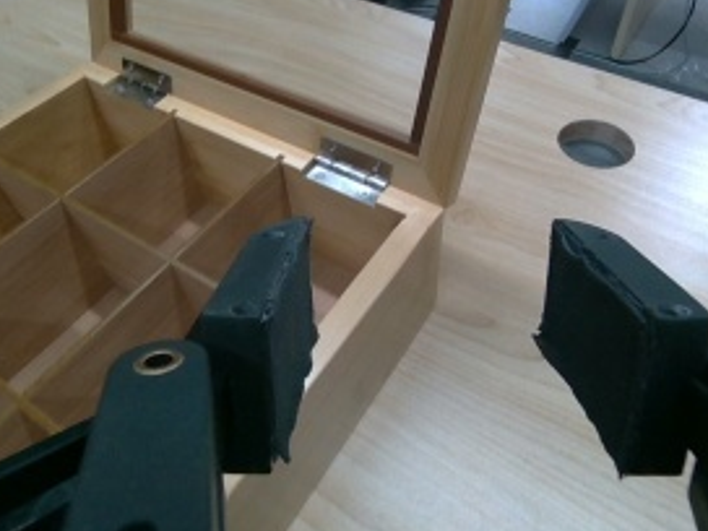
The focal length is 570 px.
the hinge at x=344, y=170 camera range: 10 inches
